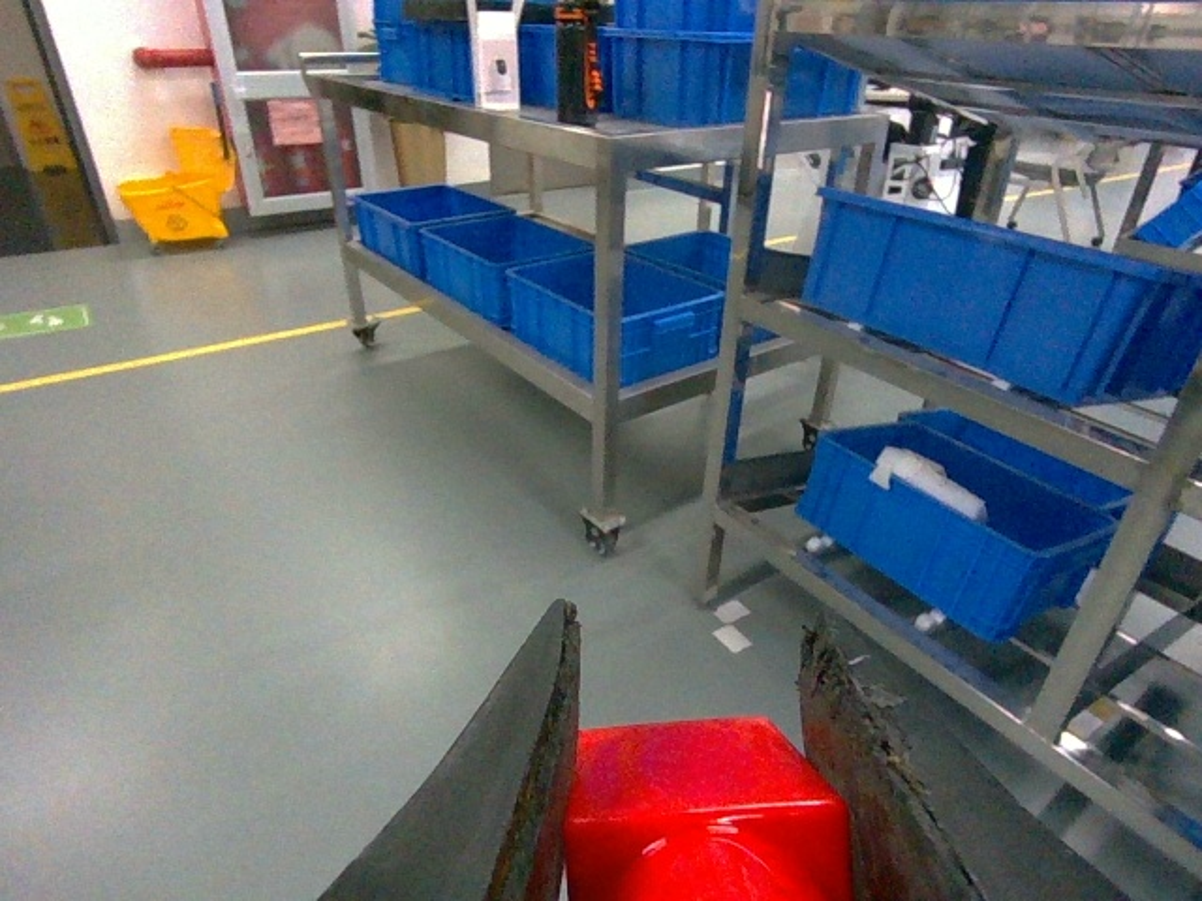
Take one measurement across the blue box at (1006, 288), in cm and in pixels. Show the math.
True size: about 17.3 cm
Endpoints: (987, 371), (1020, 232)
Size in pixels = sqrt((1020 - 987)^2 + (371 - 232)^2) = 143 px
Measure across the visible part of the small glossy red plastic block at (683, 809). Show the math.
True size: about 2.6 cm
Endpoints: (568, 809), (846, 809)
Size in pixels = 846 - 568 = 278 px
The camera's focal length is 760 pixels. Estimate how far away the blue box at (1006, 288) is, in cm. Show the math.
Depth = focal length * true size / size in pixels = 760 * 17.3 / 143 = 91.9 cm
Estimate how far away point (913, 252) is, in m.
1.03
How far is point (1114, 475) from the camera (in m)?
0.83
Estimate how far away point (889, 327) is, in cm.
107.9
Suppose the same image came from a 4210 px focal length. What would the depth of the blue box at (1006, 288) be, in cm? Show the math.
Depth = focal length * true size / size in pixels = 4210 * 17.3 / 143 = 509.3 cm
